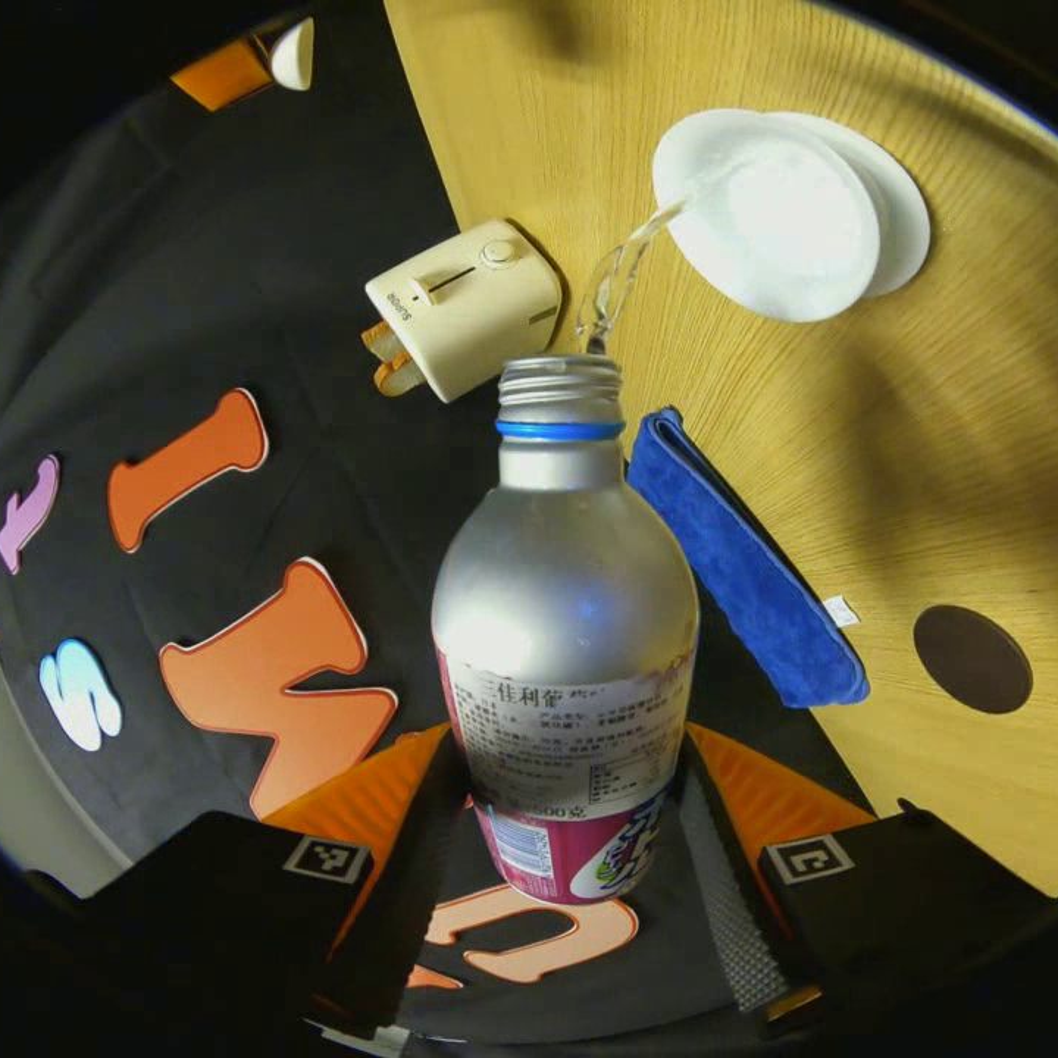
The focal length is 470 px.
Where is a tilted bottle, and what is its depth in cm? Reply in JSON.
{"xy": [565, 617], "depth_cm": 8.4}
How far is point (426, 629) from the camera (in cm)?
46.1
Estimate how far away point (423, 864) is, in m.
0.077
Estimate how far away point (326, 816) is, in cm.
8.0
